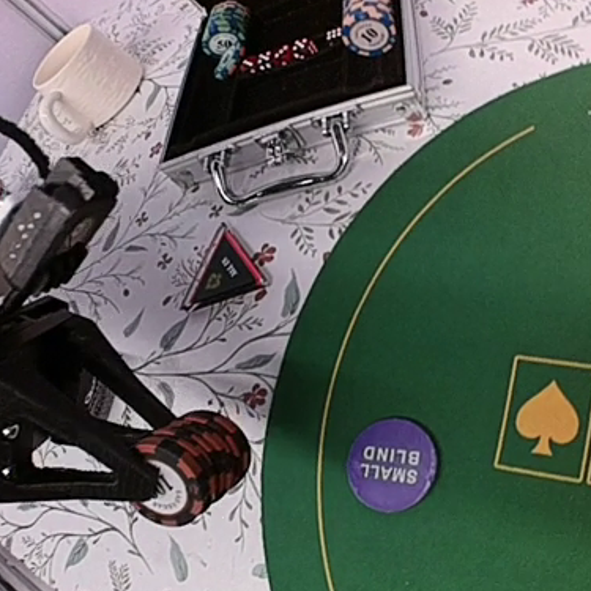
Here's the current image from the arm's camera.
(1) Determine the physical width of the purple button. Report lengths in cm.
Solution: 4.7
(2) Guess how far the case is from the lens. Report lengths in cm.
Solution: 34.6
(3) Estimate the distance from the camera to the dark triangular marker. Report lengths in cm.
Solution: 35.0
